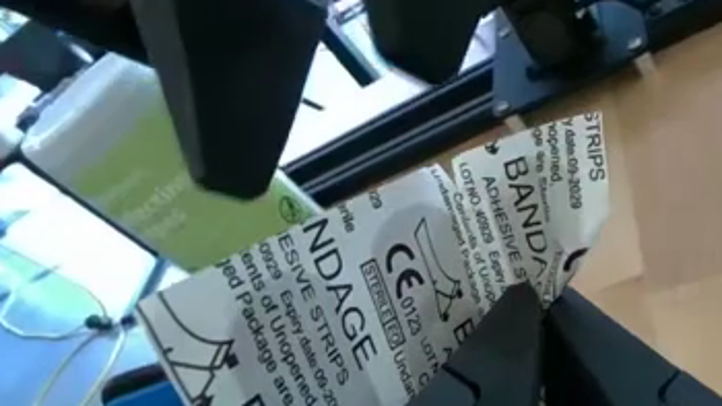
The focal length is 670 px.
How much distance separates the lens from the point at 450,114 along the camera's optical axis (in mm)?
550

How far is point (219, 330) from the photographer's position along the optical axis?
10.6 cm

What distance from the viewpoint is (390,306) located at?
0.359ft

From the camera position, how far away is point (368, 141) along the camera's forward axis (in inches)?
24.25

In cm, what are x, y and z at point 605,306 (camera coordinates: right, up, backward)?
(13.3, -5.7, -34.9)

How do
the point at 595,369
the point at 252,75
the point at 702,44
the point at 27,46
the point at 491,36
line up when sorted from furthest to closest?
the point at 27,46 → the point at 491,36 → the point at 702,44 → the point at 252,75 → the point at 595,369

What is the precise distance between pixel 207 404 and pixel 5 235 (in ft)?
16.769

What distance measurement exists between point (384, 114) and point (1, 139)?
2.031 m

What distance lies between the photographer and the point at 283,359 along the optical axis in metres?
0.107

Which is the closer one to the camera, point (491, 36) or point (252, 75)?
point (252, 75)

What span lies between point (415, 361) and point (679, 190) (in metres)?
0.310

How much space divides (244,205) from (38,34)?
7.065 feet

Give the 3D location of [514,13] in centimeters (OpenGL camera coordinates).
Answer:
(10.9, 13.4, -45.9)

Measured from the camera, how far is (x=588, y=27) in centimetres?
47.1

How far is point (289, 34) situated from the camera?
13.3 cm

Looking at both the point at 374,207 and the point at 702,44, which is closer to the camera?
the point at 374,207

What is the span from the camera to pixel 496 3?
456 mm

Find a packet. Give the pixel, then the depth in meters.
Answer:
[409, 285], 0.109 meters
